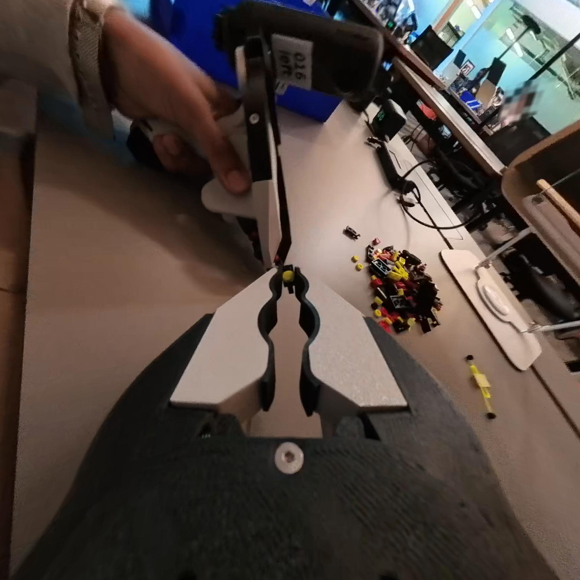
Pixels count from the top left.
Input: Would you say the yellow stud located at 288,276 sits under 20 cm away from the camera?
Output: yes
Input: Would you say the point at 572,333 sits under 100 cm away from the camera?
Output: no
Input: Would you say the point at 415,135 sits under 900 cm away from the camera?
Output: yes
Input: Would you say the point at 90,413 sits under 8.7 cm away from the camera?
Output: no
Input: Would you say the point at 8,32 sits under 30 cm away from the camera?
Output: yes
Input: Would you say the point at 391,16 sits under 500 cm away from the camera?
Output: yes
